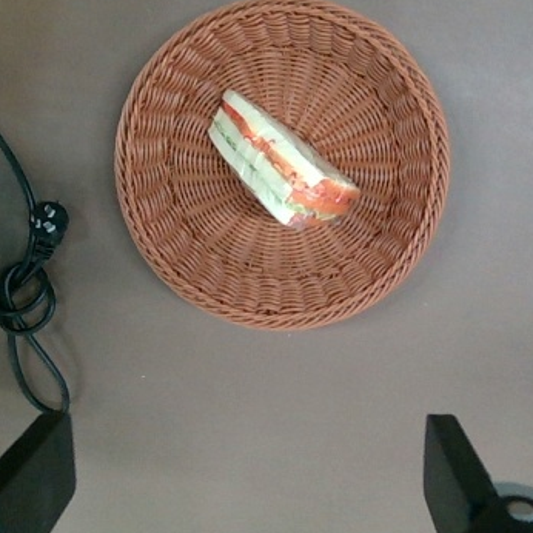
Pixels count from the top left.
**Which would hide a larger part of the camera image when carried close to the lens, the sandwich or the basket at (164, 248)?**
the basket

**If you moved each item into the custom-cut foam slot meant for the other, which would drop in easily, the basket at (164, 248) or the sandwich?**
the sandwich

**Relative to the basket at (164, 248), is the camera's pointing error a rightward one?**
yes

